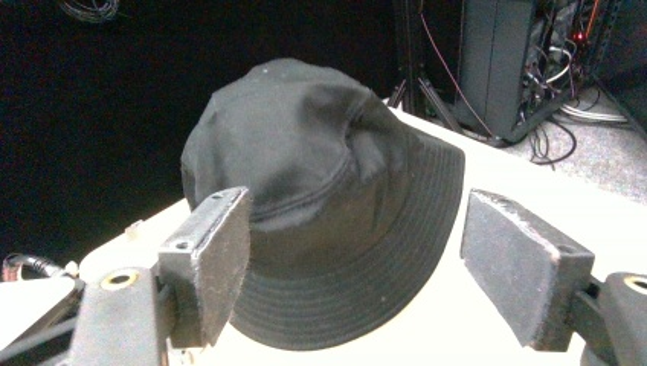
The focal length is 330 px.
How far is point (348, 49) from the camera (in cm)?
134.1
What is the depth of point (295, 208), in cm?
21.4
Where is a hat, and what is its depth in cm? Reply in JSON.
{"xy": [353, 179], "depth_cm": 22.1}
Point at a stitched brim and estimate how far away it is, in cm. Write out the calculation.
Position in the image: (305, 314)
Edge pixels: (260, 341), (461, 183)
Span in the image = √((461 − 260)² + (341 − 183)²) = 256 px
Physical span ≈ 23.2 cm
Distance = focal length × physical span ÷ span in the image = 330 × 23.2 ÷ 256 = 29.9 cm
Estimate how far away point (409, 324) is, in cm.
33.3
